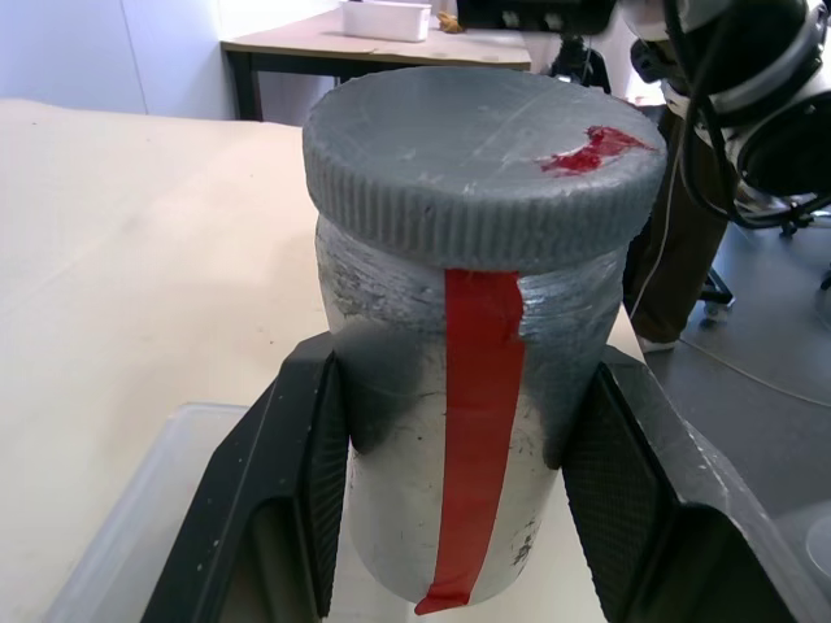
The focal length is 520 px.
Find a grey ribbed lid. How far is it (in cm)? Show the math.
Position in the image: (443, 165)
Edges: (305, 159), (660, 178)
Size in pixels = sqrt((660 - 305)**2 + (178 - 159)**2) = 356 px
True size ~ 4.3 cm
Distance = focal length * true size / size in pixels = 520 * 4.3 / 356 = 6.3 cm
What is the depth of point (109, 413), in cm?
25.6
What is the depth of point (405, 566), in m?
0.09
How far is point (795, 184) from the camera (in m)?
0.28
